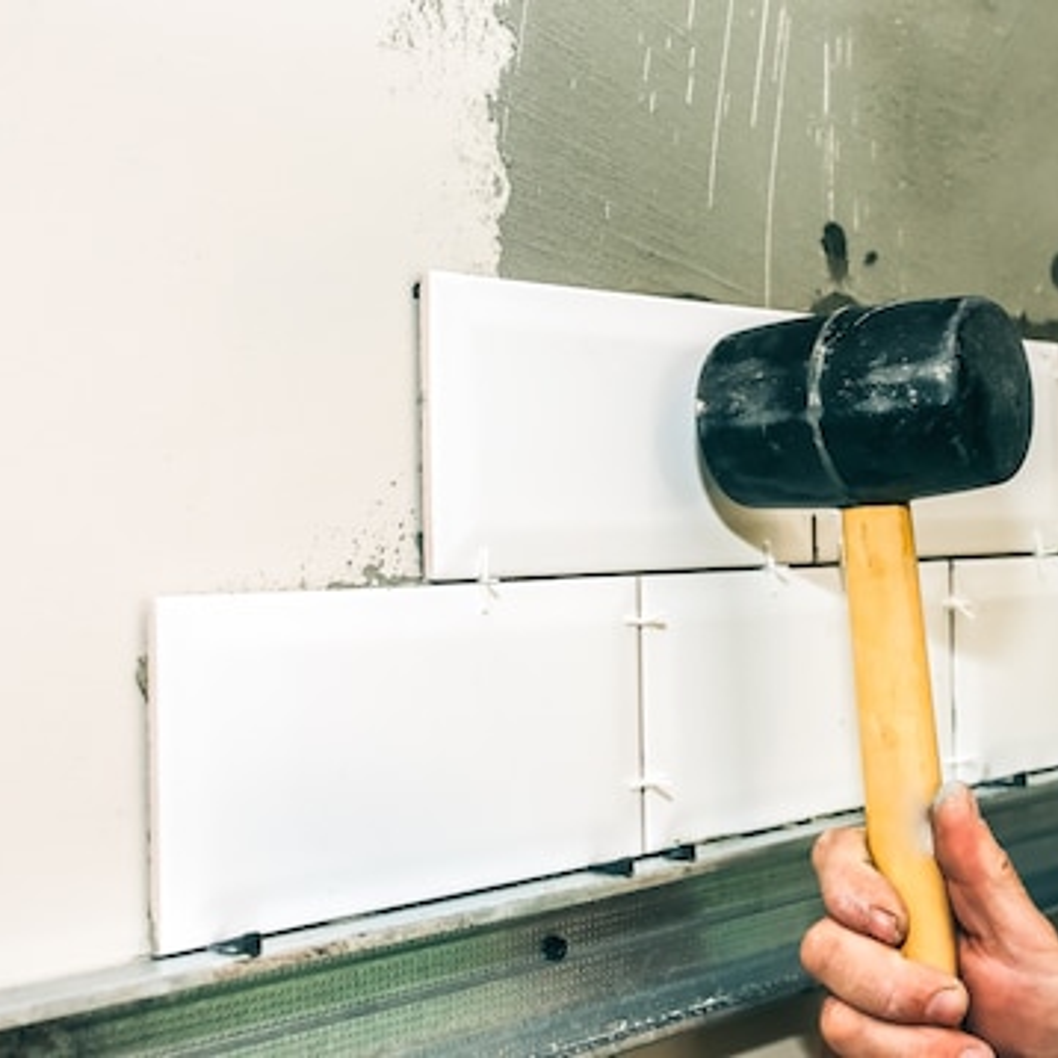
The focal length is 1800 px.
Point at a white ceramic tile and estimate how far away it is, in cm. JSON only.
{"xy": [382, 746], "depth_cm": 62.3}
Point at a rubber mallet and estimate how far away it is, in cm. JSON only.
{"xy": [870, 465], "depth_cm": 63.3}
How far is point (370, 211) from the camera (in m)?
0.631
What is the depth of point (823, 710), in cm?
76.3
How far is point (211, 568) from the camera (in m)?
0.595
